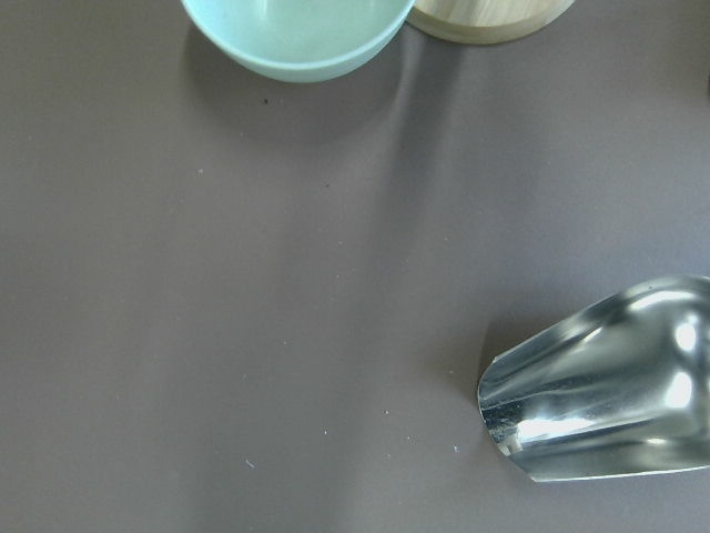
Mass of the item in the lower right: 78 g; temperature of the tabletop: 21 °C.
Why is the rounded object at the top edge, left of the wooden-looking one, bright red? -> That object is not bright red; it is a pale aqua colour.
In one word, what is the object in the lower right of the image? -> Scoop
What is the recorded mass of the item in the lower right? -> The recorded mass of the item in the lower right is 78 g.
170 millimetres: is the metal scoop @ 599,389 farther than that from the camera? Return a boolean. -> True
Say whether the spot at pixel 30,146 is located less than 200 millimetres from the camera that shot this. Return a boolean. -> False
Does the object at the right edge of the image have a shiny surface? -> Yes, the object at the right edge has a shiny, reflective surface.
